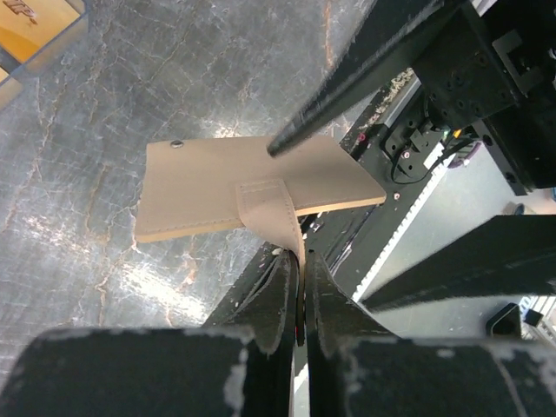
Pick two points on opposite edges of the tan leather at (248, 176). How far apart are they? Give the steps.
Physical size ≈ 10.3 cm
Opposite edges: (141, 194), (354, 159)
Size in pixels = √((354 - 141)² + (194 - 159)²) = 216 px
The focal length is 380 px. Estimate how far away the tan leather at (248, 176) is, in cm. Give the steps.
Distance from the camera = focal length · physical size / size in pixels = 380 · 10.3 / 216 = 18.1 cm
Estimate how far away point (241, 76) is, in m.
0.37
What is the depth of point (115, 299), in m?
0.36
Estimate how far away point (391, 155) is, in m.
0.47
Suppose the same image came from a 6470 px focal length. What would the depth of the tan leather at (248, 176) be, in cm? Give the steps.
Distance from the camera = focal length · physical size / size in pixels = 6470 · 10.3 / 216 = 308.5 cm
